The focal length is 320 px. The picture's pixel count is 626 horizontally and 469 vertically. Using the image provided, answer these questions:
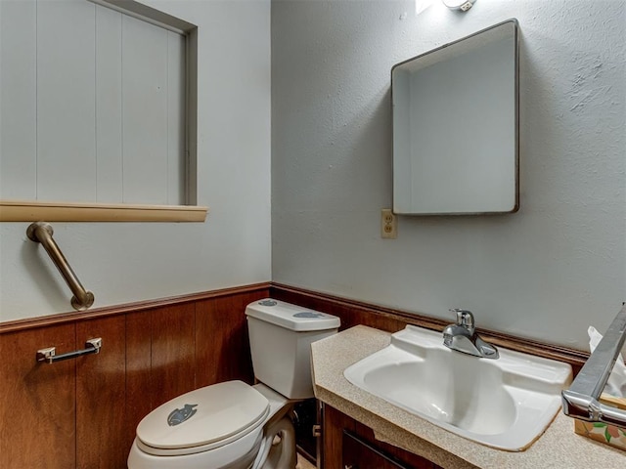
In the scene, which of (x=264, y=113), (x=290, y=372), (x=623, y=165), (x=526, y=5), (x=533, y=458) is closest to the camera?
(x=533, y=458)

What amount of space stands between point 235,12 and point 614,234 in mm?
1762

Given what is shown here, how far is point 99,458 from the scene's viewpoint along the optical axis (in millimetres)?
1189

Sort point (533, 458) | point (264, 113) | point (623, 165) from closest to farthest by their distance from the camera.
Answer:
point (533, 458) < point (623, 165) < point (264, 113)

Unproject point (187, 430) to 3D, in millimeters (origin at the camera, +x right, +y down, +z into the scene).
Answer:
(-418, 652, 1050)

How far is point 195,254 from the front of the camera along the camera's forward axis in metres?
1.45

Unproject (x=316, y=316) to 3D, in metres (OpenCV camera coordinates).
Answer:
(0.01, 0.34, 1.31)

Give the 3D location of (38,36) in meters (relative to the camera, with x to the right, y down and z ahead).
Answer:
(-0.99, -0.71, 1.14)

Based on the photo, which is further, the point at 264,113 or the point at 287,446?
the point at 264,113

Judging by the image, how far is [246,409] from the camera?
45.9 inches

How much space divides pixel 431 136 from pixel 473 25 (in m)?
0.34

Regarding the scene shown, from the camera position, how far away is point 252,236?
165 cm

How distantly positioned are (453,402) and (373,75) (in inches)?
45.5

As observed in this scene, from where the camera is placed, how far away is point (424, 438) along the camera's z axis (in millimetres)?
580

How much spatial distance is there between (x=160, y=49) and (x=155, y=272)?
1.01m

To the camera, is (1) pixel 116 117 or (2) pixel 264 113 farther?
(2) pixel 264 113

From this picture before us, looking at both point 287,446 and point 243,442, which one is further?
point 287,446

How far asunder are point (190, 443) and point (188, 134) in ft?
4.13

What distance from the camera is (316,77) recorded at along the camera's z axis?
1.46 meters

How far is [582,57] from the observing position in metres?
0.79

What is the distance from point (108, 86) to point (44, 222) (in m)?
0.60

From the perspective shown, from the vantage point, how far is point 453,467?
0.54 m

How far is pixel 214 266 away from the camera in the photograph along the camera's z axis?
1.52 meters
